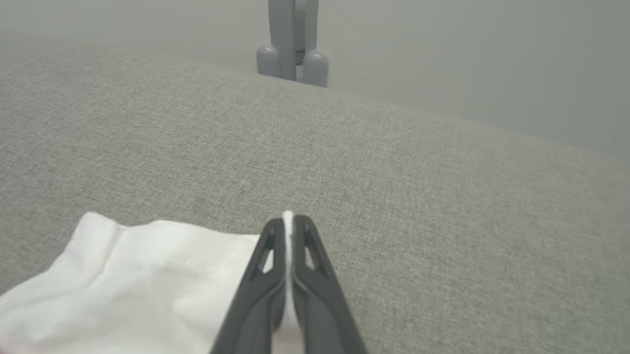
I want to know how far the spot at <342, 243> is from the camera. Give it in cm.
Around 17.0 centimeters.
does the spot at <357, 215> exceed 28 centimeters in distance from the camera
Nope.
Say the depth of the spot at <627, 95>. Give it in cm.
Around 43.3 centimeters.
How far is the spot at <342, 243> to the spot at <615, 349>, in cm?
Around 11.7 centimeters.
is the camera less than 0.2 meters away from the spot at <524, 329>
Yep.
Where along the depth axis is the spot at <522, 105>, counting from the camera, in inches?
Around 19.3 inches.
